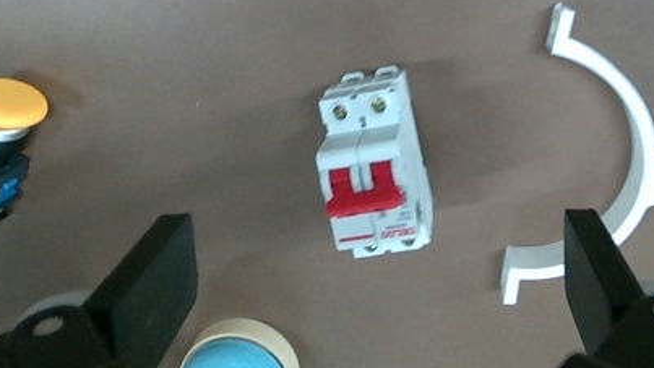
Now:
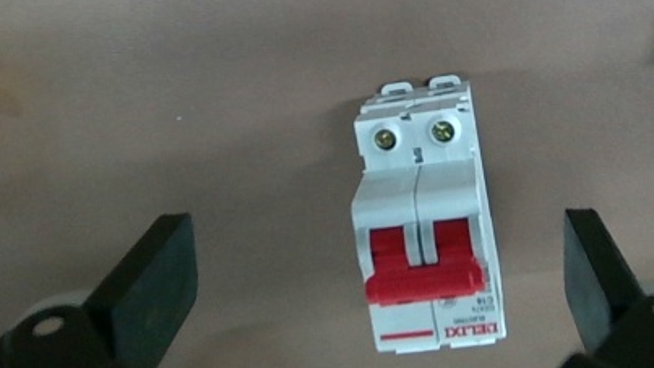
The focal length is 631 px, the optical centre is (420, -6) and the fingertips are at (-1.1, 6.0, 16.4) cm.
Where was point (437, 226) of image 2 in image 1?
[372, 166]
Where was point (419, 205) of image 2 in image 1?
[360, 152]
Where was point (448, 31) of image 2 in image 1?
[388, 34]
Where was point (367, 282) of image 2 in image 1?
[328, 203]
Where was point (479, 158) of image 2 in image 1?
[412, 124]
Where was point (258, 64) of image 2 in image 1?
[253, 63]
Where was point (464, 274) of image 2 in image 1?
[390, 195]
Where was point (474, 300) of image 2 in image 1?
[398, 213]
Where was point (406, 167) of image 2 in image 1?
[354, 130]
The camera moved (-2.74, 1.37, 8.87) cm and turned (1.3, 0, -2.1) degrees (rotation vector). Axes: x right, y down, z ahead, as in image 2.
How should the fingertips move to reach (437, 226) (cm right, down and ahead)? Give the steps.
In image 1: (372, 166)
Lens distortion: small
Without the rotation = (372, 166) rotated by (-1.3, 0, 2.1) degrees = (365, 180)
Parallax in x = 365 - 437 = -72 px
Pixels from centre = 365 - 420 = -55 px
Depth = (focal length × move right - pixels from centre × move ahead) / parallax = (631 × (-2.74) - (-55) × 8.87) / (-72) = (-1728.94 - (-487.85)) / (-72) = -1241.09 / (-72) = 17.2 cm
Right of the camera = (x - centre x) × depth / focal length = (437 - 420) × 17.2 / 631 = 0.5 cm
Down from the camera = (y - centre y) × depth / focal length = (226 - (-6)) × 17.2 / 631 = 6.3 cm
From the fingertips = (right, down, depth) - fingertips = (0.5, 6.3, 17.2) - (-1.1, 6.0, 16.4) = (1.6, 0.3, 0.8) cm
Between the fingers? maybe
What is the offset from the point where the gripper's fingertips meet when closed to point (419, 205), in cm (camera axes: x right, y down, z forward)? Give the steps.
In image 1: (360, 152)
Lens distortion: small
Without the rotation = (360, 152) rotated by (-1.3, 0, 2.1) degrees = (354, 165)
Parallax in x = 354 - 419 = -65 px
Pixels from centre = 354 - 420 = -66 px
Depth = (focal length × move right - pixels from centre × move ahead) / parallax = (631 × (-2.74) - (-66) × 8.87) / (-65) = (-1728.94 - (-585.42)) / (-65) = -1143.52 / (-65) = 17.6 cm
Right of the camera = (x - centre x) × depth / focal length = (419 - 420) × 17.6 / 631 = 0.0 cm
Down from the camera = (y - centre y) × depth / focal length = (205 - (-6)) × 17.6 / 631 = 5.9 cm
From the fingertips = (right, down, depth) - fingertips = (0.0, 5.9, 17.6) - (-1.1, 6.0, 16.4) = (1.1, -0.1, 1.2) cm
Between the fingers? maybe
